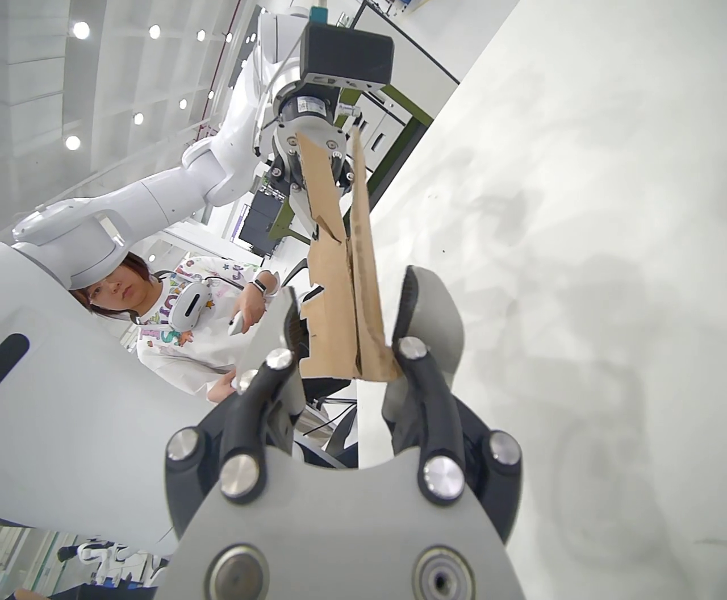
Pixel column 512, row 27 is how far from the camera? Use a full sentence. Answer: The photo places pixel column 512, row 27 at a depth of 39.5 cm.
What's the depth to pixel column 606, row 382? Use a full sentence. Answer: The range from the camera to pixel column 606, row 382 is 15.8 cm.
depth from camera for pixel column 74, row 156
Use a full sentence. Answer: Looking through the camera, pixel column 74, row 156 is about 346.1 cm away.
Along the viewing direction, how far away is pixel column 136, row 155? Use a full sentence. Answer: The scene depth at pixel column 136, row 155 is 432.0 cm.
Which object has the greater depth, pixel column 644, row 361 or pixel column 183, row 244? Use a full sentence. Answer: Seen from the camera, of pixel column 644, row 361 and pixel column 183, row 244 the further one is pixel column 183, row 244.
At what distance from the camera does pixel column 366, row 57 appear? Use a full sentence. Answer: From the lens, pixel column 366, row 57 is about 19.1 cm away.
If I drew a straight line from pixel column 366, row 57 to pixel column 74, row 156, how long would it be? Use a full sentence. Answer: Pixel column 366, row 57 and pixel column 74, row 156 are 543.9 cm apart.
